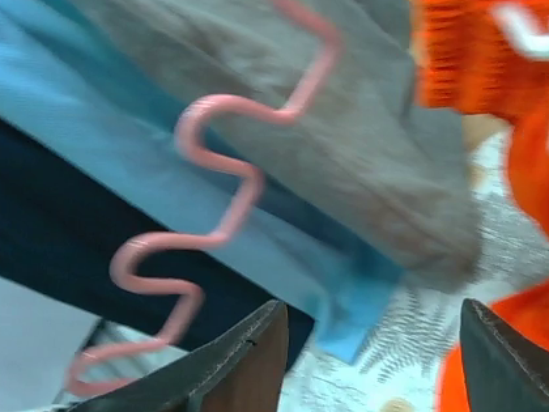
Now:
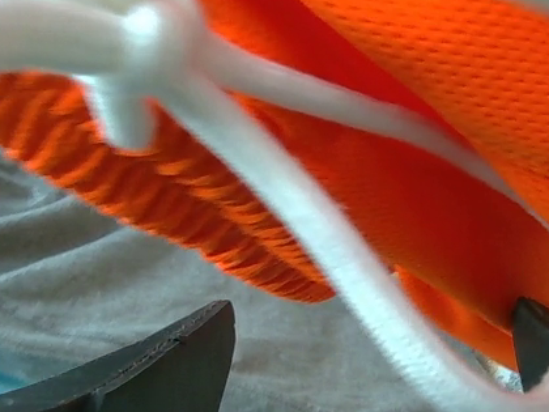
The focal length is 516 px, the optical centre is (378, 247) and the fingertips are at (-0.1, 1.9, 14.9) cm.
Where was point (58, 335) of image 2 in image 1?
out of view
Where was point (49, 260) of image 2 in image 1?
out of view
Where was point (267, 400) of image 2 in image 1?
[298, 134]
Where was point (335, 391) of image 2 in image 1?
[347, 147]
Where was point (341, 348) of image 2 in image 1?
[358, 109]
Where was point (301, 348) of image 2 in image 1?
[330, 96]
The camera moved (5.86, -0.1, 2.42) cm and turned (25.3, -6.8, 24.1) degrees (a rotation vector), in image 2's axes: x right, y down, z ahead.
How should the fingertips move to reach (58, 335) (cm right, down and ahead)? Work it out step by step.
Match in image 1: out of view, so can't triangulate
Depth ≈ 26.1 cm
Right of the camera ≈ -16.4 cm
Down from the camera ≈ 4.5 cm
From the fingertips = (right, down, depth) − fingertips = (-16.4, 4.5, 26.1) − (-0.1, 1.9, 14.9) = (-16.3, 2.6, 11.2) cm
Would the fingertips close on that exact spot? no
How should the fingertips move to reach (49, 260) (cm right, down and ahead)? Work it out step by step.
Match in image 1: out of view, so can't triangulate
Depth ≈ 30.1 cm
Right of the camera ≈ -19.5 cm
Down from the camera ≈ 0.8 cm
From the fingertips = (right, down, depth) − fingertips = (-19.5, 0.8, 30.1) − (-0.1, 1.9, 14.9) = (-19.4, -1.1, 15.2) cm
Would the fingertips close on that exact spot? no
